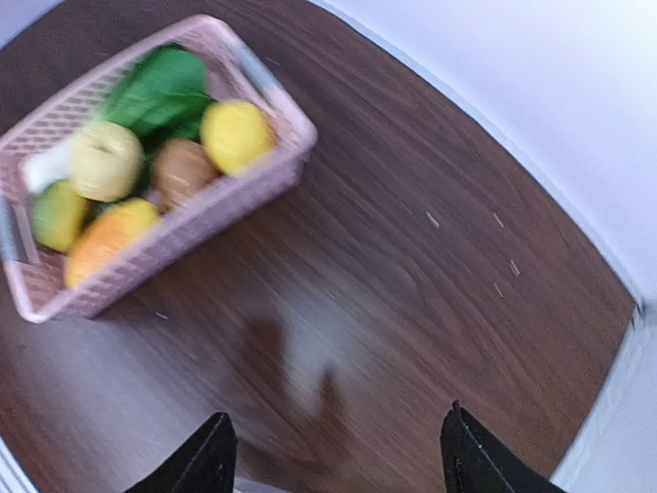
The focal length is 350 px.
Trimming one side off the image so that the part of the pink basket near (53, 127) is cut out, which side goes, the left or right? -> Left.
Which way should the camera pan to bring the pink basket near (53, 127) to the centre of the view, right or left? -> Left.
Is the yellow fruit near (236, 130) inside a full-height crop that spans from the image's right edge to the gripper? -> No.
